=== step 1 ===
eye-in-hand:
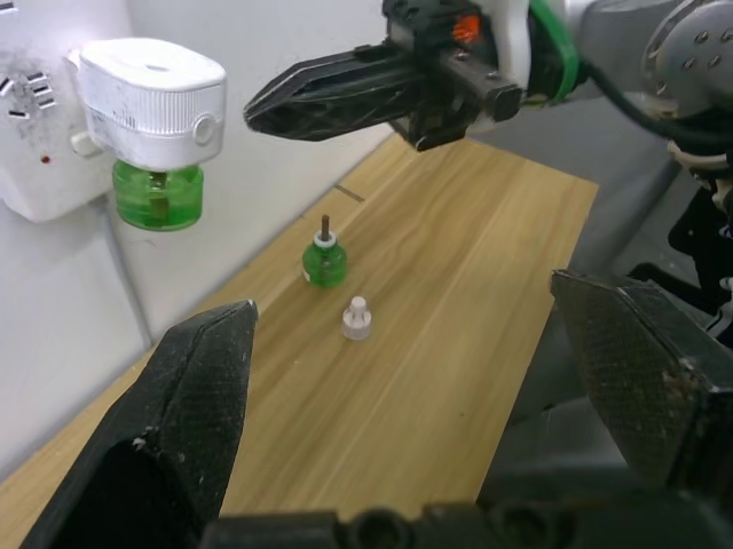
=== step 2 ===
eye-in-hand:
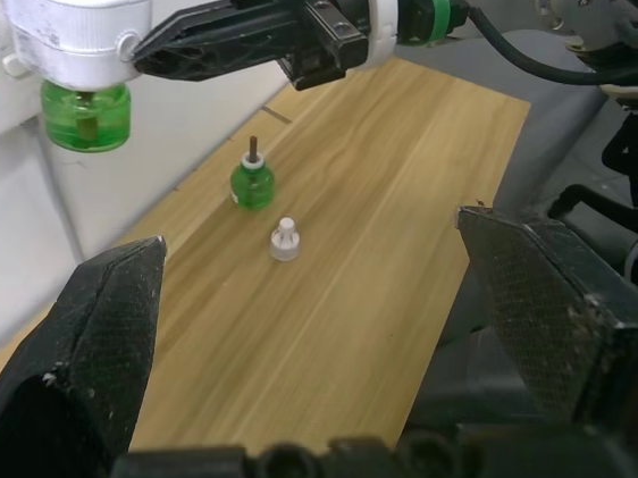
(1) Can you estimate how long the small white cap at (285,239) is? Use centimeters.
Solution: 3.8 cm
